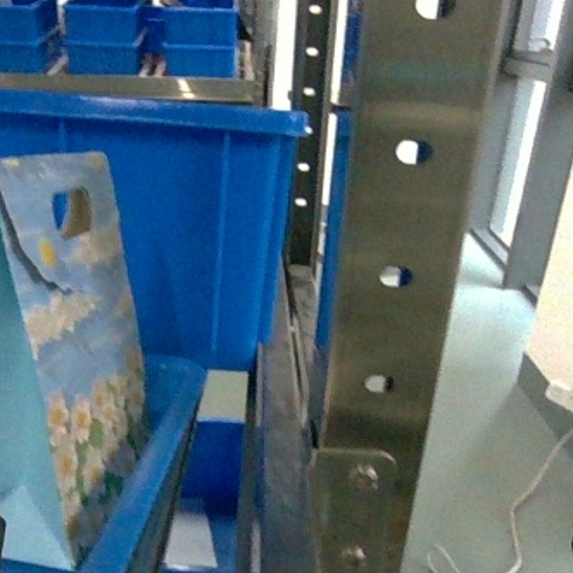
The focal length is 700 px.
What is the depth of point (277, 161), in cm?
42.2
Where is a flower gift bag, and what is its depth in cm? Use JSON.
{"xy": [49, 423], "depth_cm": 24.6}
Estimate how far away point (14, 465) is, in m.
0.253
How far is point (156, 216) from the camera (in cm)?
42.5
